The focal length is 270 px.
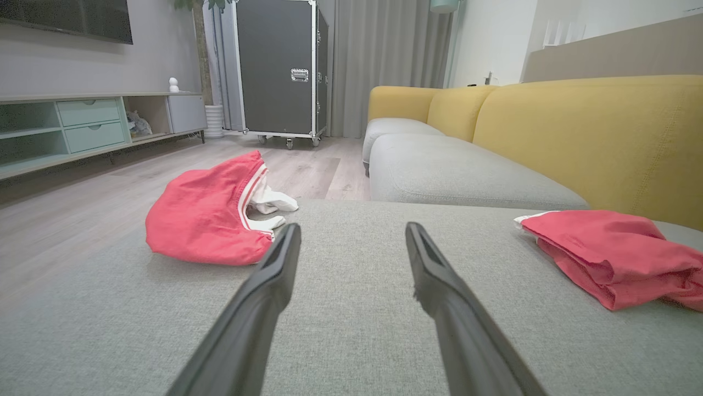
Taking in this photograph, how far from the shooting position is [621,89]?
28.28 inches

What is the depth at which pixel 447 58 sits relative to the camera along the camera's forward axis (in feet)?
11.177

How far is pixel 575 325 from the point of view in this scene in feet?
0.777

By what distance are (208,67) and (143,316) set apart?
11.424 ft

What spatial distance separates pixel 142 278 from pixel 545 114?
4.222ft

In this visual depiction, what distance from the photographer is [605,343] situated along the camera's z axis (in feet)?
0.726

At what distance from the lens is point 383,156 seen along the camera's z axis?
3.746 feet

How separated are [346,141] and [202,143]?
1618 mm

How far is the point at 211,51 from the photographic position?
3294 millimetres

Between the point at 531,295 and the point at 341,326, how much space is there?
19.7 cm

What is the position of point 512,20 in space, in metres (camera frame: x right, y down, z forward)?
(1.143, -1.355, 1.849)

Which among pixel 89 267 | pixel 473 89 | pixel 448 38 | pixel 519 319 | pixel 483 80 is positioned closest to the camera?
pixel 519 319

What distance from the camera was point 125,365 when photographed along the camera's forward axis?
0.191 meters

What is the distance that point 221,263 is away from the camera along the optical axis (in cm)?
27.8

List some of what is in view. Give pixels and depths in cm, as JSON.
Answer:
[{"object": "low TV cabinet", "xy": [83, 124], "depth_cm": 153.0}, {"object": "black wheeled case", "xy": [280, 68], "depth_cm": 245.1}]

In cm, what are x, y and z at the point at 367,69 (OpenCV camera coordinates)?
(20.2, -182.8, 346.6)

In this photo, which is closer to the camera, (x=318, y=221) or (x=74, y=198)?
(x=318, y=221)

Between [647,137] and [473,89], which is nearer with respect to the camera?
[647,137]
